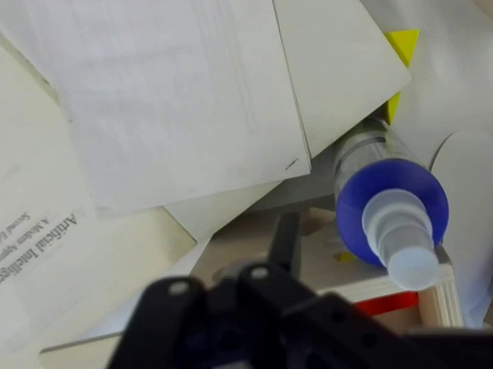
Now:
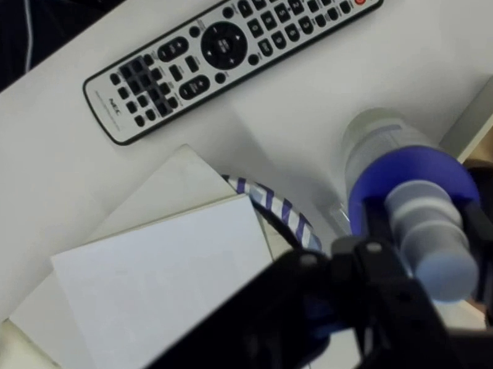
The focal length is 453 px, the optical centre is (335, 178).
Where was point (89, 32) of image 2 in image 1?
out of view
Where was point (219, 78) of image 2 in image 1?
out of view
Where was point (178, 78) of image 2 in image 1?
out of view
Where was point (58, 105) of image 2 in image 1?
out of view
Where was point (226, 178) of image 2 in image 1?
out of view
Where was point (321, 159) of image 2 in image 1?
out of view
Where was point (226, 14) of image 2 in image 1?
out of view
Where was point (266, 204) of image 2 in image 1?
out of view
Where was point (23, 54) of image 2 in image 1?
out of view
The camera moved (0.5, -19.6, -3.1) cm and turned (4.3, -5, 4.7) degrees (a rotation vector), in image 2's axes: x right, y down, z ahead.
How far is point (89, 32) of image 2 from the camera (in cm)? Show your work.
Match in image 1: out of view, so can't triangulate
Depth ≈ 30.8 cm
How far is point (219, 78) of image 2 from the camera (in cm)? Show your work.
Match in image 1: out of view, so can't triangulate
Depth ≈ 29.6 cm
